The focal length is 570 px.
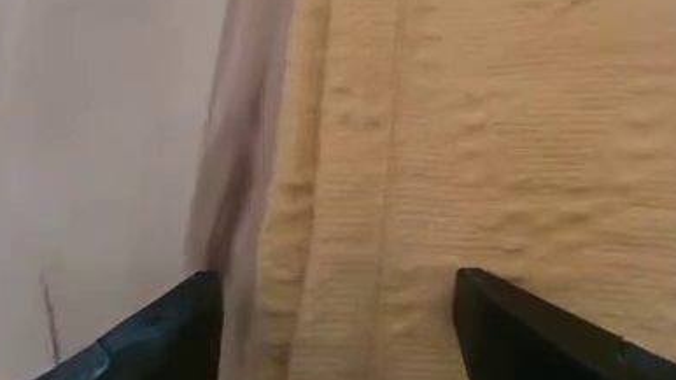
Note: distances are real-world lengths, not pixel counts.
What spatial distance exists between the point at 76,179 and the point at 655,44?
0.417 ft

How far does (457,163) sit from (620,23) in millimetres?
47

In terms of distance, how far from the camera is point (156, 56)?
121mm

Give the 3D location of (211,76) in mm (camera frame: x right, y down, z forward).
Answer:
(-27, -24, 121)

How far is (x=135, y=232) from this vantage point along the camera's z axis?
0.12 m

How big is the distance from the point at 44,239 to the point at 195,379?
5.6 cm

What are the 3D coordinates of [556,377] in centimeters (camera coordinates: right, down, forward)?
(2.8, 2.4, 7.6)

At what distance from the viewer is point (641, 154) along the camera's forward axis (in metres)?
0.12

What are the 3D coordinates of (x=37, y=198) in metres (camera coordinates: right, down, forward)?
(-0.064, 0.002, 0.115)

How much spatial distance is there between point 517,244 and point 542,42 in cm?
4.4

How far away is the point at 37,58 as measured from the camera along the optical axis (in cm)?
11.9

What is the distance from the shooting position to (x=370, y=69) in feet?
0.41

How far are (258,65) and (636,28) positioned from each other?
8.2 cm

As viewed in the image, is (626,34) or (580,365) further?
(626,34)

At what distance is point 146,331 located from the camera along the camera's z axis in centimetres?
7.4

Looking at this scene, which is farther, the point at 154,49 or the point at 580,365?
the point at 154,49

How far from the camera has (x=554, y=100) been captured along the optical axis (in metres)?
0.13

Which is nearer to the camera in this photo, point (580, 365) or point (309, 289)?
point (580, 365)

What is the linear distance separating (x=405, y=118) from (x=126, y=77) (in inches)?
2.38

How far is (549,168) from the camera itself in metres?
0.12

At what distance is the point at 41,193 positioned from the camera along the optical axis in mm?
116
